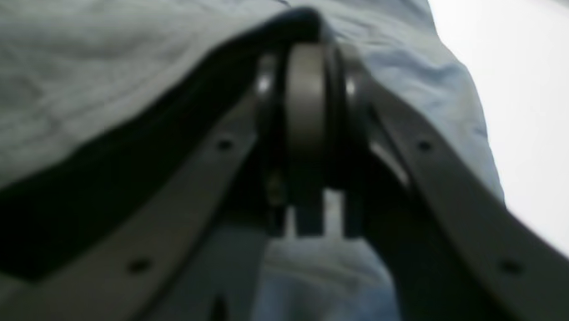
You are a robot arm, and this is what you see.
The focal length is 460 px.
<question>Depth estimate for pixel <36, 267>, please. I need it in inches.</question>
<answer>The camera is 5.9 in from pixel <36, 267>.</answer>
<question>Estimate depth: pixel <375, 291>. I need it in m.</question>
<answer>0.175 m from the camera.</answer>
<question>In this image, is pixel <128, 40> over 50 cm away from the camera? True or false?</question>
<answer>False.</answer>
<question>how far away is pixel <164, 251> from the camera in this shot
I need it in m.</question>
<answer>0.064 m from the camera.</answer>
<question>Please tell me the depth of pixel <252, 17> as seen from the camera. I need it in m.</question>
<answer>It's roughly 0.269 m from the lens.</answer>
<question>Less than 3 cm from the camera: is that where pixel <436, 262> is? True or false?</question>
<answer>False.</answer>
